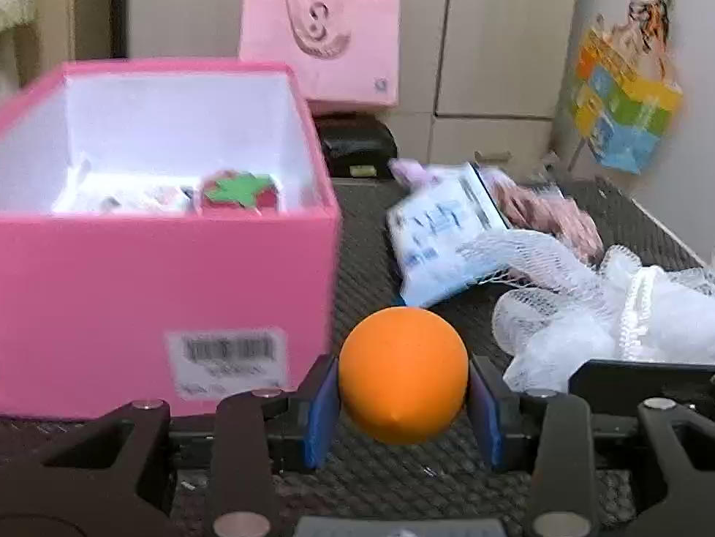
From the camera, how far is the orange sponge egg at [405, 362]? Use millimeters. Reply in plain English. The orange sponge egg at [405, 362] appears at a camera distance of 135 millimeters.
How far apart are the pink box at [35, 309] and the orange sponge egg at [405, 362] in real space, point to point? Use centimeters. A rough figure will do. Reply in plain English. The Euclidean distance from the pink box at [35, 309] to the orange sponge egg at [405, 362] measures 16 centimeters.
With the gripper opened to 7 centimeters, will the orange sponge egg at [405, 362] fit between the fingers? yep
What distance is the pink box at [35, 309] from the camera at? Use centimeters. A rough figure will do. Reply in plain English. The z-distance from the camera to the pink box at [35, 309] is 19 centimeters.
